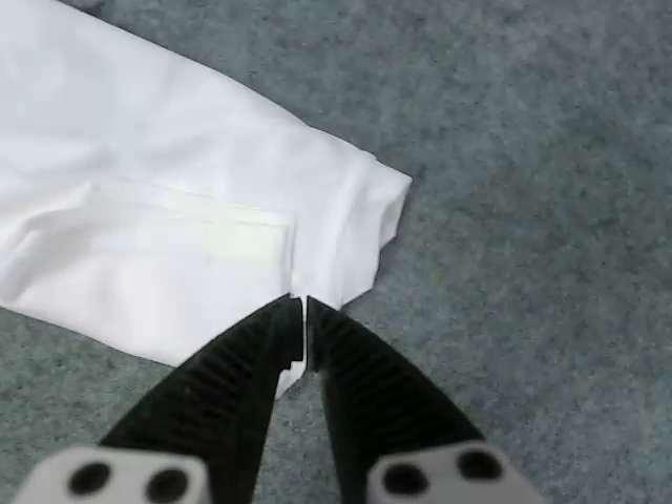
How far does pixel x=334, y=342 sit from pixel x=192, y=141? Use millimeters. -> 135
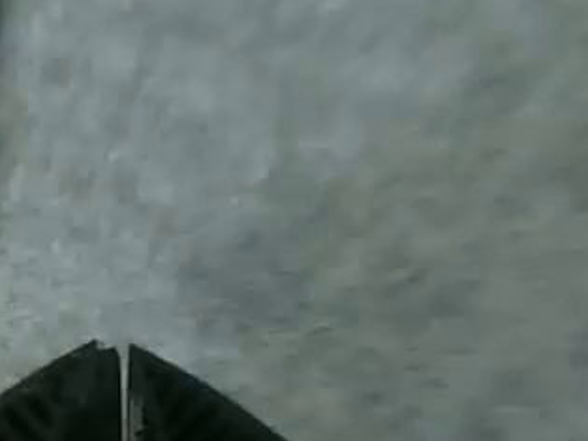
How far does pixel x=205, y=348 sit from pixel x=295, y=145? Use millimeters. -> 38
